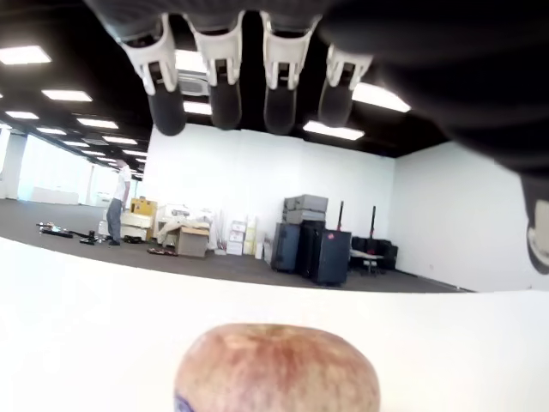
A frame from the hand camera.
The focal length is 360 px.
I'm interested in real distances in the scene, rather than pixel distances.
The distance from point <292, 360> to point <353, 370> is 2 centimetres.
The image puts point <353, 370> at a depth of 11 centimetres.
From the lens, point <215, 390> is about 10 centimetres away.
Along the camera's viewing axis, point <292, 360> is 11 centimetres out.
